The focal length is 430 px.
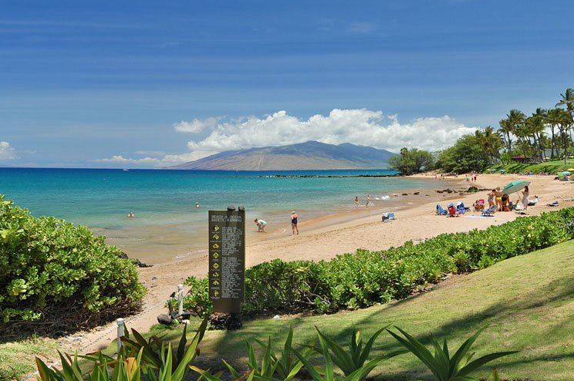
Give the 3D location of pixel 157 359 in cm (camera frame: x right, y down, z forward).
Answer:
(-113, 148, 375)

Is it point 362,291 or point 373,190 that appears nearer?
point 362,291

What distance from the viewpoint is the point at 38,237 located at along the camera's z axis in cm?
636

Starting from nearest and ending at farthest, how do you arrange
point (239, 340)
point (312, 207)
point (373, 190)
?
point (239, 340), point (312, 207), point (373, 190)

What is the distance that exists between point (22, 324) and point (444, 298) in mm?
6071

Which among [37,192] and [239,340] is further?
[37,192]

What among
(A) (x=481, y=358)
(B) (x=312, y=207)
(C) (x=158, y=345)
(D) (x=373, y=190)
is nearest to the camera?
(A) (x=481, y=358)

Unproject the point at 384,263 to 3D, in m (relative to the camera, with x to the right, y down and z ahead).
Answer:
(1.62, 1.21, 7.14)

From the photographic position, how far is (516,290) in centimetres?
522

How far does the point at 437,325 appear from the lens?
462cm

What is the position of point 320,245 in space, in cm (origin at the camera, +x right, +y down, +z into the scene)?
(120, 197, 1538)

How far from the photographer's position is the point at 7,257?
597cm

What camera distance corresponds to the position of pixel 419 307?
5.61 metres

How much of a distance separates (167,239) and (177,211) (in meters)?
15.3

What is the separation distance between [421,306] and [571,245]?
3.13m

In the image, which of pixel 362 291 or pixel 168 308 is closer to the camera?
pixel 362 291

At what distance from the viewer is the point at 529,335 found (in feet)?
12.6

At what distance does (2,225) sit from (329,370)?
5.21 meters

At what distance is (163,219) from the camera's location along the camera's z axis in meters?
31.7

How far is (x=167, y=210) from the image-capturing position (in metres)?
39.0

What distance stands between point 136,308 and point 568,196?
30987 mm

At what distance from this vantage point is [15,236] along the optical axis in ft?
19.2

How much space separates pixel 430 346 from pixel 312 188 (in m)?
73.4
